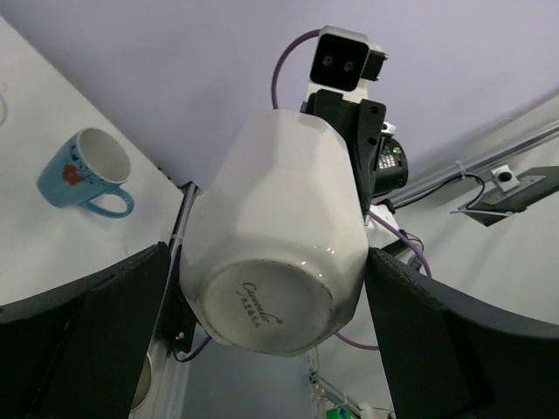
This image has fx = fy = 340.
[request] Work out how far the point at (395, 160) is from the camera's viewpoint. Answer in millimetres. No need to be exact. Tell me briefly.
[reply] 342 millimeters from the camera.
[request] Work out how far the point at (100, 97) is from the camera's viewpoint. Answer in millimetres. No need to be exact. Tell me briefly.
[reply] 658 millimeters from the camera.
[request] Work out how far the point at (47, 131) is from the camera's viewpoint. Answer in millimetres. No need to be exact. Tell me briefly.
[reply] 504 millimeters from the camera.
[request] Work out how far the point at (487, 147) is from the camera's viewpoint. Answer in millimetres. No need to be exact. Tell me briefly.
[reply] 801 millimeters from the camera.
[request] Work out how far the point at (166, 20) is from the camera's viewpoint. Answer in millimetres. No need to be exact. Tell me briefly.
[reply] 584 millimeters from the camera.
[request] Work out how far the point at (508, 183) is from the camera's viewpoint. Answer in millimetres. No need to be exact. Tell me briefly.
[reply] 759 millimeters from the camera.
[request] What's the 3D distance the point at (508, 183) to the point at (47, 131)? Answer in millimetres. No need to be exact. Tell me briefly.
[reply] The distance is about 900 millimeters.
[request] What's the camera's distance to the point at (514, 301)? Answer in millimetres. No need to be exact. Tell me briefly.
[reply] About 1305 millimeters.
